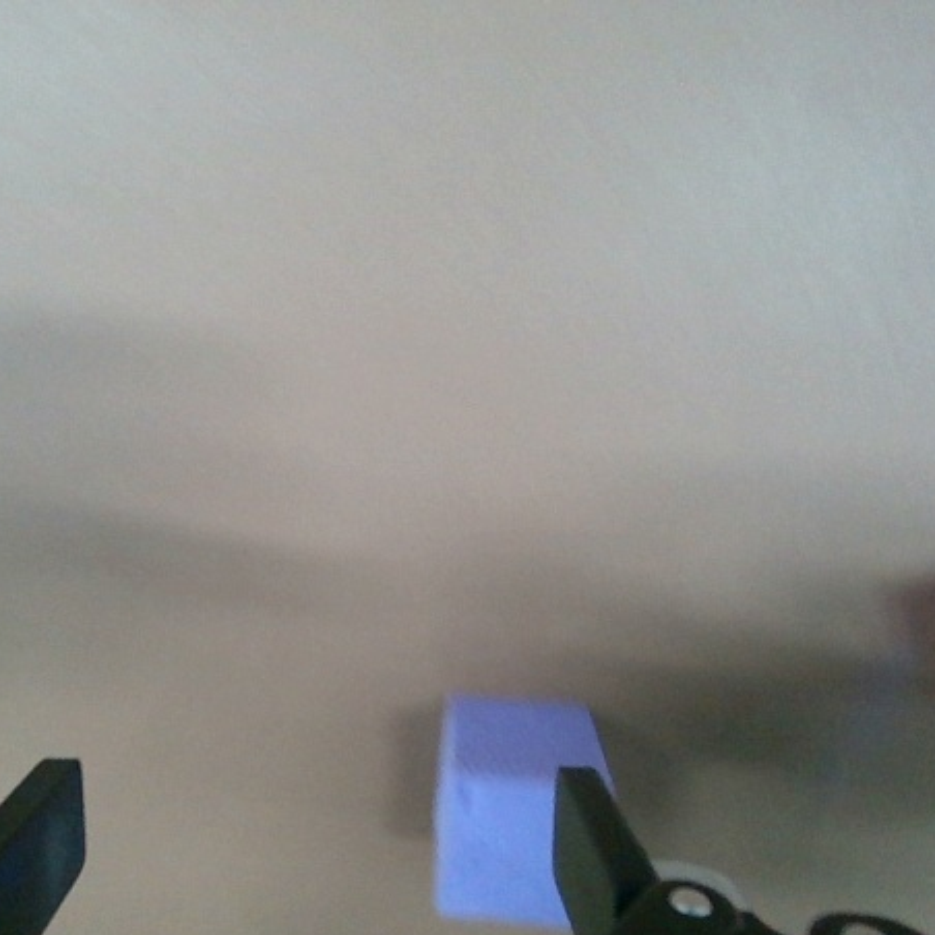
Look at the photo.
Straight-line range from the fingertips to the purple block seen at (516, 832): 5.9 inches.
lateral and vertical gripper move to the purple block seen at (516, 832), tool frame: Right: 2.5 inches, down: 2.6 inches.
